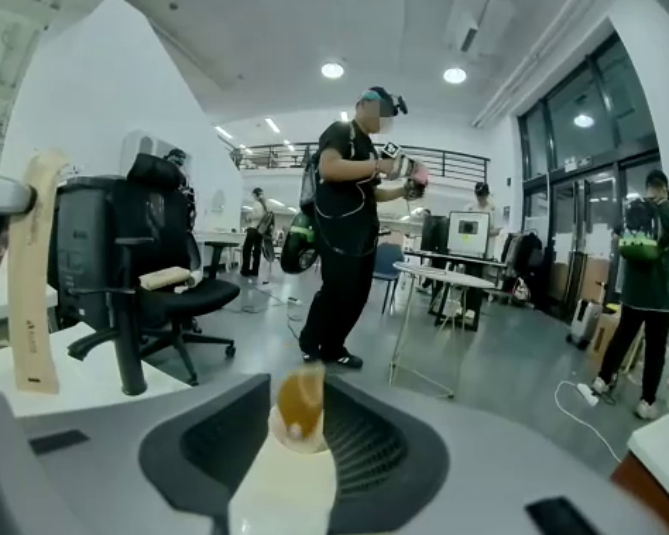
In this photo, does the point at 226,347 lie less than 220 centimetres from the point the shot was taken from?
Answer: yes
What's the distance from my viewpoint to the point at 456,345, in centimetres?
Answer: around 173.3 centimetres
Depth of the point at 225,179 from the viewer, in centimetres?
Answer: around 361.3 centimetres
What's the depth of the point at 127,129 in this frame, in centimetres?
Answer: around 148.7 centimetres
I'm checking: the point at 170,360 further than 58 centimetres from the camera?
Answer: yes
